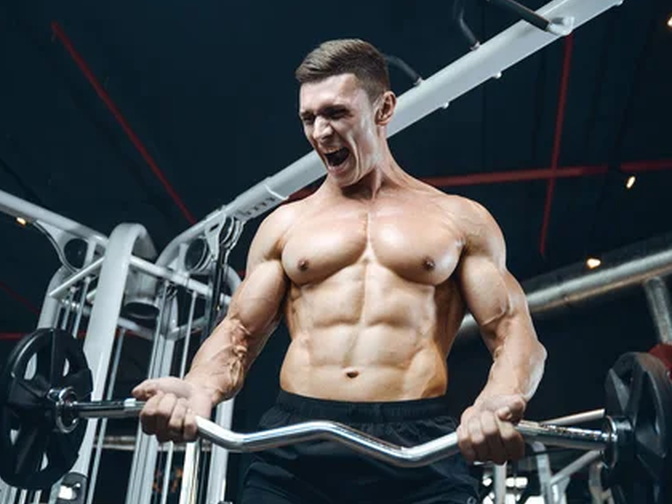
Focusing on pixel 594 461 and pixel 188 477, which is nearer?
pixel 188 477

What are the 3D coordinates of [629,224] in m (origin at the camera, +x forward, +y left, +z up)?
(5.58, -2.64, 0.24)

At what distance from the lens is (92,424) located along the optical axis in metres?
2.76

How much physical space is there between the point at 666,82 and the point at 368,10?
6.83ft

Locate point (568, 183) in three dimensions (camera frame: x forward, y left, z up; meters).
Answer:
(5.04, -1.89, 0.56)

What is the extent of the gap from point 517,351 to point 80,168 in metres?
4.59

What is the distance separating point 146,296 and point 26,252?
3.27m

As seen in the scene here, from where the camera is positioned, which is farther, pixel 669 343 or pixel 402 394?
pixel 669 343

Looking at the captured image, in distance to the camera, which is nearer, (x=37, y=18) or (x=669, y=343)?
(x=37, y=18)

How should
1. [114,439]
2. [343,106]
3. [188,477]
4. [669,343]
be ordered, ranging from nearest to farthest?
[343,106]
[188,477]
[669,343]
[114,439]

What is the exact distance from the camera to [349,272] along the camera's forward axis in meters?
1.57

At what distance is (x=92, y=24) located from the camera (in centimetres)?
385

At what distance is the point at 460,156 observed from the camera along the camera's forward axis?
475 centimetres

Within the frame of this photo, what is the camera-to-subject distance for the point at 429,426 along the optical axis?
4.41ft

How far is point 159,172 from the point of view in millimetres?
5122

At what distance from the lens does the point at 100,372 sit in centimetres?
302

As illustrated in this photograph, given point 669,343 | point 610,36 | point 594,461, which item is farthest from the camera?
point 594,461

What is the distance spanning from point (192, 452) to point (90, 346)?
3.39 ft

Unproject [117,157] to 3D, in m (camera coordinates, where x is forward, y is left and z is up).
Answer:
(4.96, 1.78, 0.77)

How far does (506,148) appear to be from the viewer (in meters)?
4.65

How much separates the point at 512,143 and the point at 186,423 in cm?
395

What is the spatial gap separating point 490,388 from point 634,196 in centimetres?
454

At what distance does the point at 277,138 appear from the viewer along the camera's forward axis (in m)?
4.64
